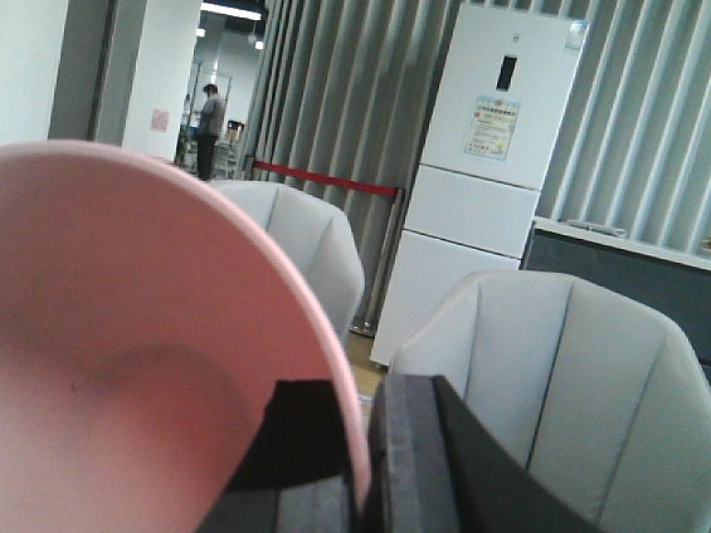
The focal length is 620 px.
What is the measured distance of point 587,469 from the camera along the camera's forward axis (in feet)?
3.119

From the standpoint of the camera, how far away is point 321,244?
146.3 centimetres

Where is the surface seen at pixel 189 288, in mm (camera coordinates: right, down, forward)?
(-39, 5, 147)

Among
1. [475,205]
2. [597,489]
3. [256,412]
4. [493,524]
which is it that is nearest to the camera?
[493,524]

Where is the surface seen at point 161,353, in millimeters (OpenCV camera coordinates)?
(-51, 23, 162)

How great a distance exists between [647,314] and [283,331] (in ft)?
3.212

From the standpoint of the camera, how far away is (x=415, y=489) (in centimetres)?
8.9

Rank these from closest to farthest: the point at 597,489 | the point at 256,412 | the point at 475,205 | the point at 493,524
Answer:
the point at 493,524 < the point at 256,412 < the point at 597,489 < the point at 475,205

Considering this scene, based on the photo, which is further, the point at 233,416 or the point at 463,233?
the point at 463,233

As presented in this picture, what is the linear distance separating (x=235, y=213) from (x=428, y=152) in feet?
9.643

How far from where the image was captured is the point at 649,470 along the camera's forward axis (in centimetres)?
89.0

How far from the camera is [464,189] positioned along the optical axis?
9.649 feet

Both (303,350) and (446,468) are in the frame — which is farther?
(303,350)

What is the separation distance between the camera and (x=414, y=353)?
945 mm

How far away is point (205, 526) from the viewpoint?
0.078m

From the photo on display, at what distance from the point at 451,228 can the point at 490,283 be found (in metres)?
1.984

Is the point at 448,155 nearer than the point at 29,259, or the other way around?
the point at 29,259

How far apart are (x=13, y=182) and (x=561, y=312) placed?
0.994 metres

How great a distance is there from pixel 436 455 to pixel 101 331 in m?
0.101

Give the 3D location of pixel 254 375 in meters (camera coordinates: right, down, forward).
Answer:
(-0.025, 0.027, 0.152)

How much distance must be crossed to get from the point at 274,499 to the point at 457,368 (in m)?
0.923

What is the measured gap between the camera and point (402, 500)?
0.284 ft

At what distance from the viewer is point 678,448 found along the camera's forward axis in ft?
2.850
